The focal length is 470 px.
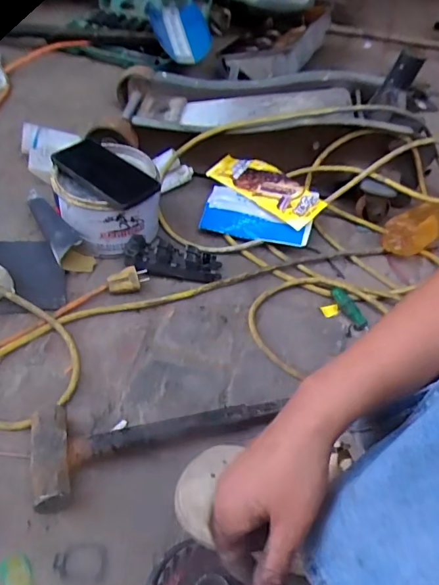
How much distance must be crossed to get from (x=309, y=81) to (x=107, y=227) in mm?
496

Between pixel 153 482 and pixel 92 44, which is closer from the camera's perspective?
pixel 153 482

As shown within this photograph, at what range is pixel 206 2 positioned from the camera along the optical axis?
4.270 feet

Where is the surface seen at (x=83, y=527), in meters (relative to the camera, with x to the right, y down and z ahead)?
(-0.132, 0.228, 0.453)

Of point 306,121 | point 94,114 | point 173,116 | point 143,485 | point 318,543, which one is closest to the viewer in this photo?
point 318,543

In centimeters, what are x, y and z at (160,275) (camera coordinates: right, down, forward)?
(-8.5, -2.5, 66.9)

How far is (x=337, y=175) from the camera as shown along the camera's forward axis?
0.814m

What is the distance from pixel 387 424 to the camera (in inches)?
14.70

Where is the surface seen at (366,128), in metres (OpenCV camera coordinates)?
(0.238, -0.265, 0.755)

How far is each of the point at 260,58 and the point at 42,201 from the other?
0.631 m

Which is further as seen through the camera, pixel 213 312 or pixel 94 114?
pixel 94 114

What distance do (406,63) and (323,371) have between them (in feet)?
2.085

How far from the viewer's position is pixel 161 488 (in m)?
0.483

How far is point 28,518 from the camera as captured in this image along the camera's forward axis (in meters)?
0.455

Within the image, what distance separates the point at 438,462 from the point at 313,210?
0.520m

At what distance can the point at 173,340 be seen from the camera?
0.611 meters

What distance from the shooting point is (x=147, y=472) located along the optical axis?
48.9 cm

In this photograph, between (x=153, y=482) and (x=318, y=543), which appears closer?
(x=318, y=543)

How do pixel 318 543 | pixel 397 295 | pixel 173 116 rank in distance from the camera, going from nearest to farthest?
pixel 318 543
pixel 397 295
pixel 173 116

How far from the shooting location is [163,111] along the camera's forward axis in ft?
2.845

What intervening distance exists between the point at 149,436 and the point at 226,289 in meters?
0.252

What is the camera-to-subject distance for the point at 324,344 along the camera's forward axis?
0.636m

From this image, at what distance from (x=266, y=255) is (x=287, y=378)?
22.7cm
